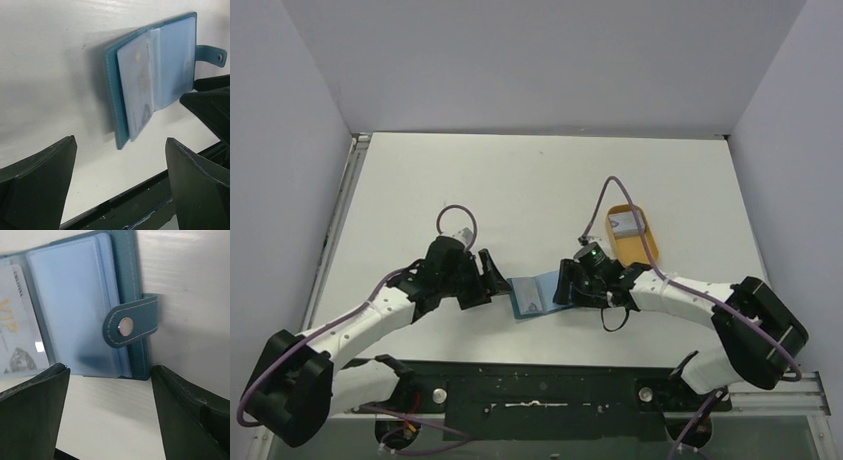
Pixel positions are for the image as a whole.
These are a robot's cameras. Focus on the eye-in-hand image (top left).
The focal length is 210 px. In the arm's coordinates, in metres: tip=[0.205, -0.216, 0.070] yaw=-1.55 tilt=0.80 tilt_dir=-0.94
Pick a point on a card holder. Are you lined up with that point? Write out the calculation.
Card holder: at (156, 67)
Going straight down, the gripper lands at: (79, 111)
Gap right in the image ≈ 0.094 m
Gap up in the image ≈ 0.029 m
Image right, in the arm's axes = (cos(yaw), sin(yaw)) = (cos(-1.55), sin(-1.55)) = (0.021, -1.000)
Image up, in the arm's axes = (-sin(yaw), cos(yaw)) = (1.000, 0.021)
Move = gap right × image right + gap up × image up = 0.094 × (0.021, -1.000) + 0.029 × (1.000, 0.021) = (0.031, -0.093) m
New position = tip + move = (0.205, -0.216) + (0.031, -0.093) = (0.236, -0.309) m
Length of the move = √(0.031² + (-0.093)²) = 0.098 m
Lined up (within 0.02 m)? 0.098 ≥ 0.02, so no
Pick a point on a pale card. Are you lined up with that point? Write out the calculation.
Pale card: at (138, 84)
Going straight down, the gripper lands at: (79, 111)
Gap right in the image ≈ 0.059 m
Gap up in the image ≈ 0.019 m
Image right, in the arm's axes = (cos(yaw), sin(yaw)) = (cos(-1.55), sin(-1.55)) = (0.021, -1.000)
Image up, in the arm's axes = (-sin(yaw), cos(yaw)) = (1.000, 0.021)
Move = gap right × image right + gap up × image up = 0.059 × (0.021, -1.000) + 0.019 × (1.000, 0.021) = (0.020, -0.059) m
New position = tip + move = (0.205, -0.216) + (0.020, -0.059) = (0.225, -0.275) m
Length of the move = √(0.020² + (-0.059)²) = 0.062 m
Lined up (within 0.02 m)? 0.062 ≥ 0.02, so no
